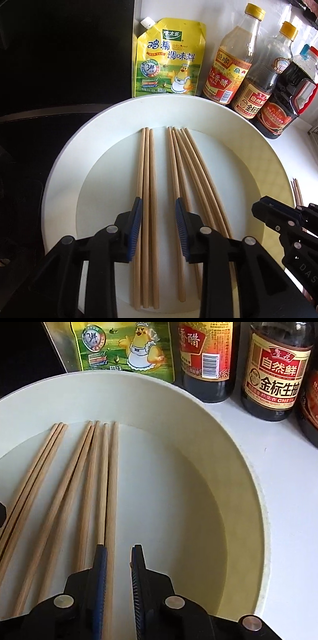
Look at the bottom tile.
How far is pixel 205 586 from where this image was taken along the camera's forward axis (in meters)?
0.16

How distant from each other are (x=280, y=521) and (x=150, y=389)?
15.6cm

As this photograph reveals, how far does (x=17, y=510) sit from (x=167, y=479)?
132mm

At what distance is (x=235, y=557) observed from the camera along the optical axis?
14.9 centimetres

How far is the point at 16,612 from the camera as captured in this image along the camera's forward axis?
145 millimetres

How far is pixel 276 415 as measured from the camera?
249mm

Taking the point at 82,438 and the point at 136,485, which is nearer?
the point at 136,485

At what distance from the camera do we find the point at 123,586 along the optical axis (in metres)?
0.16

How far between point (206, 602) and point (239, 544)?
4.6cm

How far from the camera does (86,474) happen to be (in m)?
0.21

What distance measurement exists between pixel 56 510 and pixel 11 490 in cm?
6.2

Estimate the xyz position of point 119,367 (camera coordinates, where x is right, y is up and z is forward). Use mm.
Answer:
(-44, 144, 288)

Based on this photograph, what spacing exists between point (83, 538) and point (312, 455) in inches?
9.58

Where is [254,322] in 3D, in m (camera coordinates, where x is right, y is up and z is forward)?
(0.095, 0.147, 0.186)

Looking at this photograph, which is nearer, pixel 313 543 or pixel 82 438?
pixel 313 543

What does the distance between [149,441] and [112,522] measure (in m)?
0.08

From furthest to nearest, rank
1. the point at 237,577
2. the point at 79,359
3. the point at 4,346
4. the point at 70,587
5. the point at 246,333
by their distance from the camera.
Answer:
the point at 79,359
the point at 4,346
the point at 246,333
the point at 237,577
the point at 70,587

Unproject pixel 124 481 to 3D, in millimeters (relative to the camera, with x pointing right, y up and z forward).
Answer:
(-28, 0, 204)

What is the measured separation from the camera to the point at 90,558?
0.17m

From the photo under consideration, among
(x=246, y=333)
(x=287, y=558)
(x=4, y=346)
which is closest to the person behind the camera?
(x=287, y=558)

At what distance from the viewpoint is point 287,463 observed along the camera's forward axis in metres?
0.23

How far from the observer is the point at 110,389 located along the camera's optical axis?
206 millimetres

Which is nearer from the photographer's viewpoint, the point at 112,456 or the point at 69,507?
the point at 69,507
